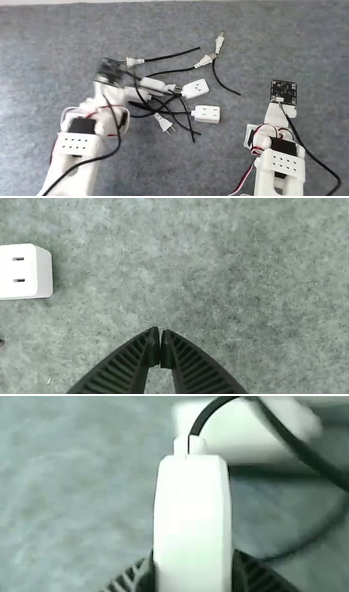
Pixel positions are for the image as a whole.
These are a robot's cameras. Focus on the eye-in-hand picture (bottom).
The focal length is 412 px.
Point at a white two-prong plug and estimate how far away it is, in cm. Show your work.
Position in the image: (192, 536)
Endpoints: (153, 535), (231, 535)
Apparent size = 231 - 153 = 78 px
Actual size: about 2.3 cm
Depth = focal length * actual size / apparent size = 412 * 2.3 / 78 = 12.1 cm
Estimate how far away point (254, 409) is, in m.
0.169
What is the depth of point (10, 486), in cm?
20.4
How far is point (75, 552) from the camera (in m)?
0.194
